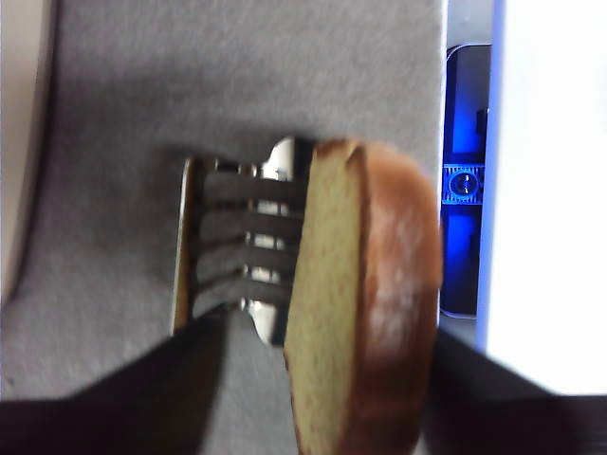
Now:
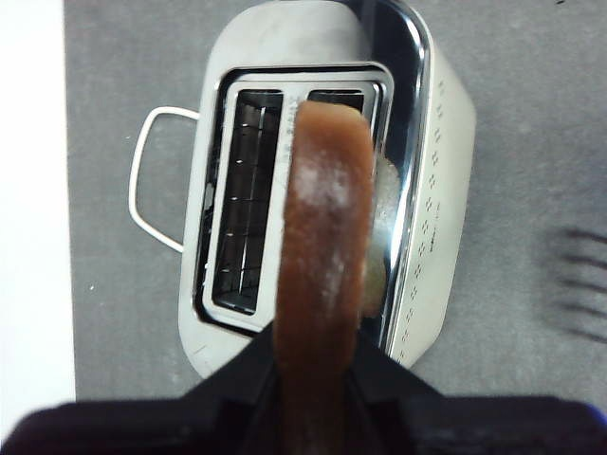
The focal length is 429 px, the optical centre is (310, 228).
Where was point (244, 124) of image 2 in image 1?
out of view
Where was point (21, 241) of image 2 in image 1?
out of view
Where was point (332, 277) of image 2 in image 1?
moved
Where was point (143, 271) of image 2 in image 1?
out of view
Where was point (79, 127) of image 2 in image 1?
out of view
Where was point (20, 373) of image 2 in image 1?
out of view
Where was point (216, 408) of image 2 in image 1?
on the gripper
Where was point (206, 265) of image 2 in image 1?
out of view
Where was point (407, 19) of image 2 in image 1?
out of view
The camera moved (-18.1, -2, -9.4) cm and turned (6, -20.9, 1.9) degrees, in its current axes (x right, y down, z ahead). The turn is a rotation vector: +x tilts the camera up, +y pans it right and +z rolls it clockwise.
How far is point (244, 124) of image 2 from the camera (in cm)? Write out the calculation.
In image 1: out of view, so can't triangulate
Depth by eye ≈ 29.5 cm
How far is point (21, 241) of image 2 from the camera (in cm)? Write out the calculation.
In image 1: out of view, so can't triangulate
Depth by eye ≈ 59.0 cm
